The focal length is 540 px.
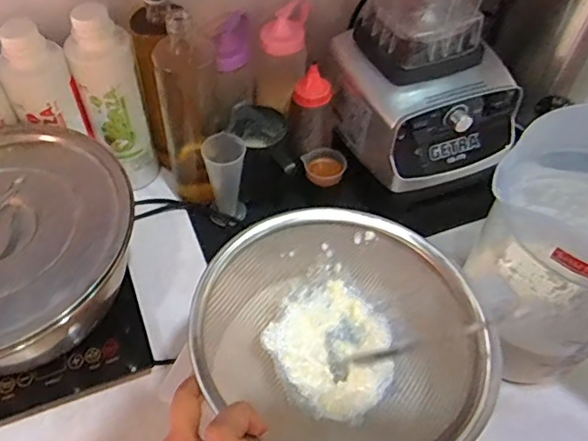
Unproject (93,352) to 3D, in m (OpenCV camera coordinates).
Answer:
(-0.218, 0.143, 0.565)

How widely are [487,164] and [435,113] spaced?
0.378 feet

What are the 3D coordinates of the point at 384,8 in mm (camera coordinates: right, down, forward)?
(106, -258, 679)

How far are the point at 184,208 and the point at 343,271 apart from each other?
394mm

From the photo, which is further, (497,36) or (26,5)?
(497,36)

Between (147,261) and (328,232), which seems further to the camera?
(147,261)

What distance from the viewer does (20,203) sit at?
1.798ft

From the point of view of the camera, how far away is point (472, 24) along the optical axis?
0.656 meters

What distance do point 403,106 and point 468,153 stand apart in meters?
0.115

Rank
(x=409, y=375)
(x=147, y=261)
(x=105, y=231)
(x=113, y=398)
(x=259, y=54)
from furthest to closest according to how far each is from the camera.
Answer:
(x=259, y=54) → (x=147, y=261) → (x=113, y=398) → (x=105, y=231) → (x=409, y=375)

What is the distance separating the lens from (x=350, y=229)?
0.421 meters

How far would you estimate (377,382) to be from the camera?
1.248 ft

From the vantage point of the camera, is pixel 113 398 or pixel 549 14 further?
pixel 549 14

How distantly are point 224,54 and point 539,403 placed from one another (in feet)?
1.803

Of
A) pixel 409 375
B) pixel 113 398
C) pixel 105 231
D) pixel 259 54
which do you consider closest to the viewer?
pixel 409 375

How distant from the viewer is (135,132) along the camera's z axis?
698 millimetres

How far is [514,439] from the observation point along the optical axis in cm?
58.8

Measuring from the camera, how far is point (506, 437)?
0.590 meters

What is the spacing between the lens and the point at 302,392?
14.75 inches

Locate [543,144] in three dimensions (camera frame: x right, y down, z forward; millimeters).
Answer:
(231, -71, 538)

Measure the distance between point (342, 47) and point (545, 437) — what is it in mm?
510

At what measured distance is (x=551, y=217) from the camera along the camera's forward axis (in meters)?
0.614

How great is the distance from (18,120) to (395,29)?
457 millimetres
